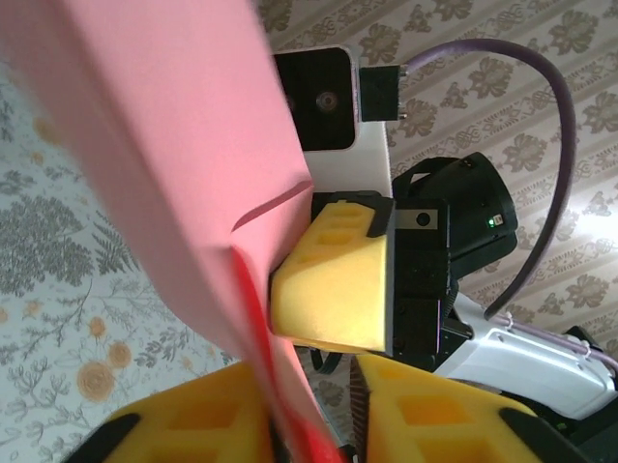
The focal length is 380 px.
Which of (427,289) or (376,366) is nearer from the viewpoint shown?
(376,366)

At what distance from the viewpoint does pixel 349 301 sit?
9.8cm

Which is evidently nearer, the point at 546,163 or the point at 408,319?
the point at 408,319

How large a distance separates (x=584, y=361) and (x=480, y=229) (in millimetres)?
225

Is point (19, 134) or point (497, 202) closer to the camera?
point (497, 202)

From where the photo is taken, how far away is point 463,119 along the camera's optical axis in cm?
64.1

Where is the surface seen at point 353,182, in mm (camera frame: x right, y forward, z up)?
(21, 175, 23)

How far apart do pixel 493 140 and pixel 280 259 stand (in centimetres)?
64.7

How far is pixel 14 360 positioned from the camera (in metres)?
0.31

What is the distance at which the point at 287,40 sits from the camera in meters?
0.67

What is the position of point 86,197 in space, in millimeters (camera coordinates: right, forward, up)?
(-277, 468, 42)

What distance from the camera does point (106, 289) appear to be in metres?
0.43

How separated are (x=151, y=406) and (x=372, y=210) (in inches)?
3.59

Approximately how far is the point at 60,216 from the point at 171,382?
0.759 ft

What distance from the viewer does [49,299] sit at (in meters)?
0.36

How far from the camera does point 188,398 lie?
0.229 ft

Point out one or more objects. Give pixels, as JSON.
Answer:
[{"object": "purple cable", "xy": [566, 126]}]

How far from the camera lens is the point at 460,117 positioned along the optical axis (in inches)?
25.23
